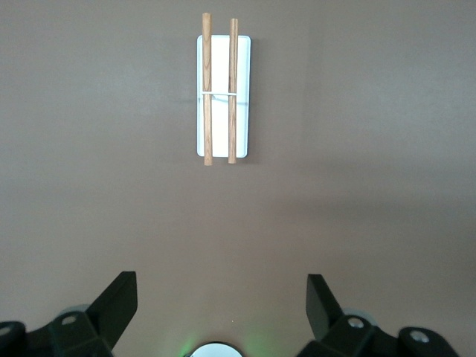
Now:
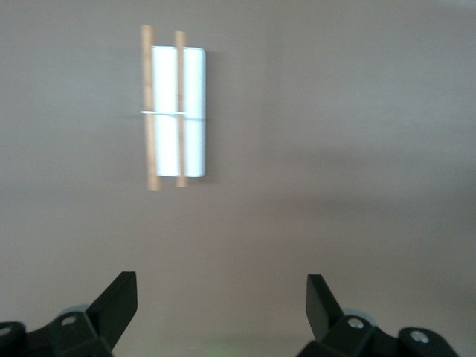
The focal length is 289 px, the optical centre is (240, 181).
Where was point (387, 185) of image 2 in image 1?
[425, 166]
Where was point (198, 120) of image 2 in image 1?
[243, 103]
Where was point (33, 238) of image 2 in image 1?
[92, 213]
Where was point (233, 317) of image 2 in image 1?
[272, 292]
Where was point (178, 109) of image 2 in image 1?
[231, 91]
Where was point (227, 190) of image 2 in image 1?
[270, 170]
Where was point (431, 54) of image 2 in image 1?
[474, 36]
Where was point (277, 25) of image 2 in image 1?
[319, 13]
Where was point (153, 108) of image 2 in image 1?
[209, 89]
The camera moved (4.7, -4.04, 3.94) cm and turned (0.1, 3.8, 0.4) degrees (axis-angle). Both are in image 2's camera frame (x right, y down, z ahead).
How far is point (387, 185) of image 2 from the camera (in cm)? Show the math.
Same point in image 1: (425, 166)
Lens distortion: small
With the camera's turn undone = (425, 166) rotated by (-0.1, -3.8, -0.4) degrees = (399, 166)
Parallax in y = 166 - 185 = -19 px
Pixels from centre = 166 - 181 = -15 px
Depth = (focal length * move down - pixels from centre * move ahead) / parallax = (289 * (-4.04) - (-15) * 3.94) / (-19) = (-1167.56 - (-59.1)) / (-19) = -1108.46 / (-19) = 58.3 cm
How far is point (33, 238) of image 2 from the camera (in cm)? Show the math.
Same point in image 1: (92, 213)
Lens distortion: small
With the camera's turn undone = (92, 213) rotated by (-0.1, -3.8, -0.4) degrees = (67, 216)
Parallax in x = 67 - 33 = 34 px
Pixels from centre = 67 - 240 = -173 px
Depth = (focal length * move right - pixels from centre * move ahead) / parallax = (289 * 4.7 - (-173) * 3.94) / 34 = (1358.3 - (-681.62)) / 34 = 2039.92 / 34 = 60.0 cm
